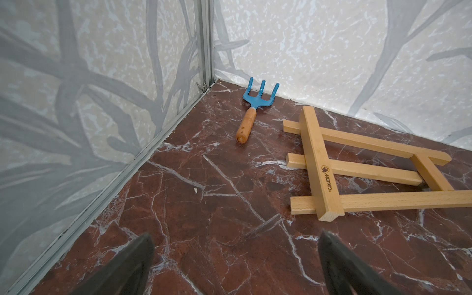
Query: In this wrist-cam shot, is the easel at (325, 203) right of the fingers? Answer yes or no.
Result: yes
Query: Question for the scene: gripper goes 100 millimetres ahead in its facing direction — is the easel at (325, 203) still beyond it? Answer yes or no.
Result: no
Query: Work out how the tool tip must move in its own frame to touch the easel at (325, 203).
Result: 107 millimetres right / 56 millimetres down / 83 millimetres forward
